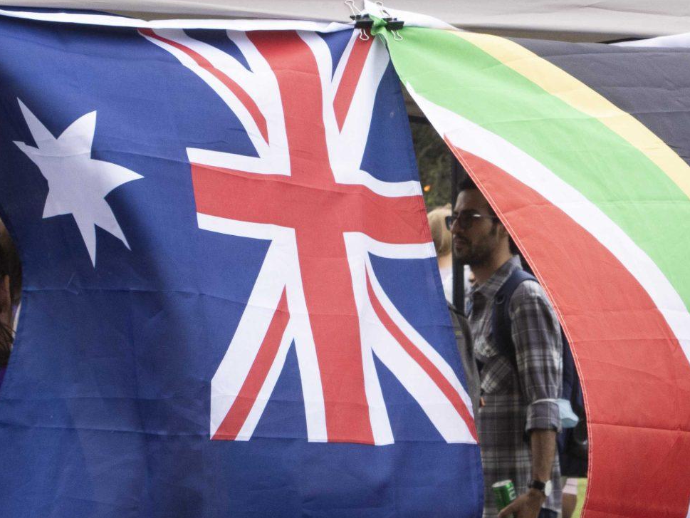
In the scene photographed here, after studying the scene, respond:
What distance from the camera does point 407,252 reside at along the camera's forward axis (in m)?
2.84

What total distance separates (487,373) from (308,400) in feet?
7.52

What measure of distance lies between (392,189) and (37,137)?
1.98 ft

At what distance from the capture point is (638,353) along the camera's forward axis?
2802 mm

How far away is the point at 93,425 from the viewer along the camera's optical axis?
2.62 meters

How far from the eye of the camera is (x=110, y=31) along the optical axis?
271 cm

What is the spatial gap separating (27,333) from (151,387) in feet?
0.72

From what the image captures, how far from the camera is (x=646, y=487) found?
2777 mm

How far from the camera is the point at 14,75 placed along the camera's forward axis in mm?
2582

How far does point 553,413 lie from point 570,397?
1.22 meters

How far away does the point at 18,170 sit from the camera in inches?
103

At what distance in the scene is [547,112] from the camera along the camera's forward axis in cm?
294

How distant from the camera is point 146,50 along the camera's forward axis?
2724mm

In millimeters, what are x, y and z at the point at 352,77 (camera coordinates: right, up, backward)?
(13, 306, -2852)

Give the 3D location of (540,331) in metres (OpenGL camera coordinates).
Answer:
(0.55, -0.20, -4.72)

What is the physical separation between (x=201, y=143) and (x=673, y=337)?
2.82ft

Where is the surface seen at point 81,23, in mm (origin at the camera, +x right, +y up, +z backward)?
(-408, 366, -2674)

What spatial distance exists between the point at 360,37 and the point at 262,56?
178 millimetres
